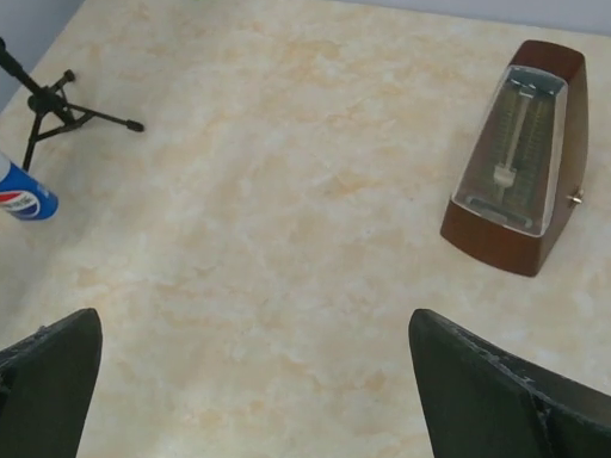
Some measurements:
- More than 30 cm between the camera and the surface at (541, 1)?
a) No
b) Yes
- b
- Depth to the surface at (165, 394), please.
a) 15.2 cm
b) 49.9 cm
c) 27.5 cm
d) 8.4 cm
- b
- How far back from the lens is the surface at (421, 127)?
a) 26.7 cm
b) 12.5 cm
c) 5.9 cm
d) 56.8 cm
- d
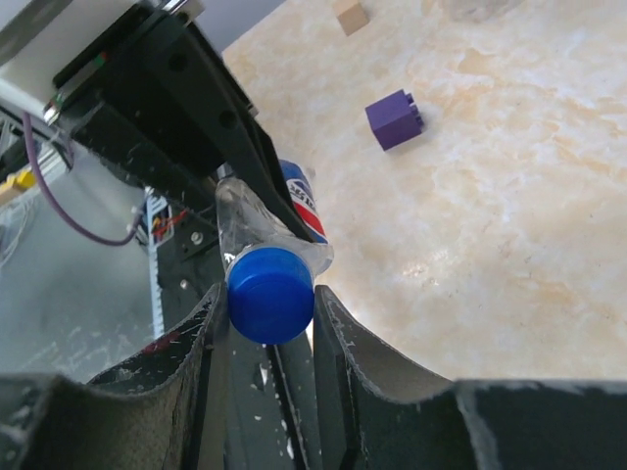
- More than 9.7 cm between the camera and the surface at (310, 260)?
a) No
b) Yes
- b
- Depth to the surface at (582, 92), please.
a) 34.1 cm
b) 67.0 cm
- a
- How far back from the lens is the surface at (377, 295)?
a) 147.6 cm
b) 34.8 cm
c) 71.7 cm
d) 304.0 cm
- b
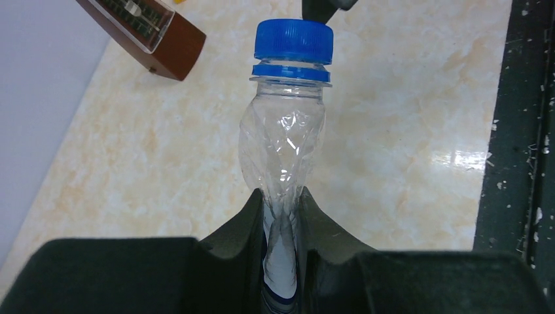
- More than 10 cm between the camera and the surface at (434, 235)?
a) No
b) Yes
- b
- Depth to the surface at (461, 53), please.
a) 45.5 cm
b) 30.3 cm
c) 20.2 cm
d) 68.3 cm
- b
- How far back from the lens is the surface at (381, 23)?
a) 35.3 cm
b) 73.9 cm
c) 16.9 cm
d) 154.6 cm
- a
